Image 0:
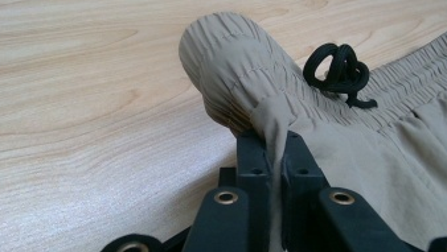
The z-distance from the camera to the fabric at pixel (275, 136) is 10 cm.
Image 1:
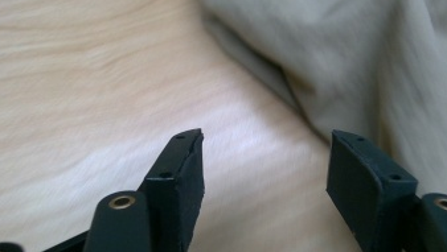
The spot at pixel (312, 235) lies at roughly 13 cm from the camera.
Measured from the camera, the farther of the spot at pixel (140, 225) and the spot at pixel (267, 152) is the spot at pixel (267, 152).
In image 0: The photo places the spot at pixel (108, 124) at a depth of 19 cm.
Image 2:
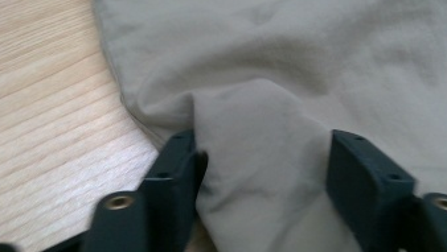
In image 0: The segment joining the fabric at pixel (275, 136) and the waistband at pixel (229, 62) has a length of 4 cm.
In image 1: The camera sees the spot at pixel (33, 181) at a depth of 13 cm.
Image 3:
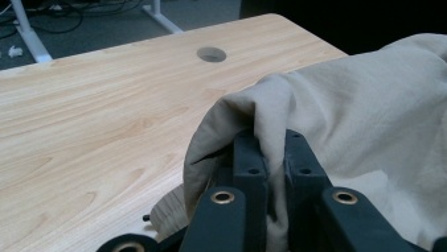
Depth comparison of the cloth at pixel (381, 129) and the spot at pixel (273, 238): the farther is the cloth at pixel (381, 129).
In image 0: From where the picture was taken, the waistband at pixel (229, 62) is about 11 cm away.
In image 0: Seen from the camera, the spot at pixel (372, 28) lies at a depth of 33 cm.
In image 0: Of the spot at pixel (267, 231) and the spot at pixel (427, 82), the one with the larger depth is the spot at pixel (427, 82).
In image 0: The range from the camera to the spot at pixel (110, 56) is 22 cm.
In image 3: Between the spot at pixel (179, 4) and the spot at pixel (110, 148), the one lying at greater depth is the spot at pixel (179, 4).
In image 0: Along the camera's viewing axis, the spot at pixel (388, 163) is 21 cm out.
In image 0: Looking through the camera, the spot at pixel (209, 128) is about 20 cm away.
